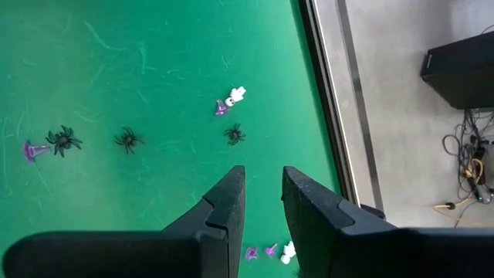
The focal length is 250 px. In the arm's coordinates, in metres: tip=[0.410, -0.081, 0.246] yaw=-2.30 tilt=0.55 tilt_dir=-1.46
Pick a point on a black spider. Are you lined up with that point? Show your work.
Black spider: at (64, 140)
Going straight down, the gripper lands at: (183, 158)
Gap right in the image ≈ -0.135 m
Gap up in the image ≈ 0.022 m
Image right, in the arm's axes = (cos(yaw), sin(yaw)) = (cos(-2.30), sin(-2.30)) = (-0.666, -0.746)
Image up, in the arm's axes = (-sin(yaw), cos(yaw)) = (0.746, -0.666)
Move = gap right × image right + gap up × image up = -0.135 × (-0.666, -0.746) + 0.022 × (0.746, -0.666) = (0.106, 0.086) m
Goal = tip + move = (0.410, -0.081) + (0.106, 0.086) = (0.516, 0.005) m
Length of the move = √(0.106² + 0.086²) = 0.136 m
Lined up (within 0.02 m)? 0.136 ≥ 0.02, so no
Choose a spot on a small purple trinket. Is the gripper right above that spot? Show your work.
Small purple trinket: at (33, 150)
Going straight down, the gripper lands at: (183, 158)
Gap right in the image ≈ -0.162 m
Gap up in the image ≈ 0.011 m
Image right, in the arm's axes = (cos(yaw), sin(yaw)) = (cos(-2.30), sin(-2.30)) = (-0.666, -0.746)
Image up, in the arm's axes = (-sin(yaw), cos(yaw)) = (0.746, -0.666)
Move = gap right × image right + gap up × image up = -0.162 × (-0.666, -0.746) + 0.011 × (0.746, -0.666) = (0.116, 0.114) m
Goal = tip + move = (0.410, -0.081) + (0.116, 0.114) = (0.526, 0.033) m
Length of the move = √(0.116² + 0.114²) = 0.163 m
Lined up (within 0.02 m)? 0.163 ≥ 0.02, so no
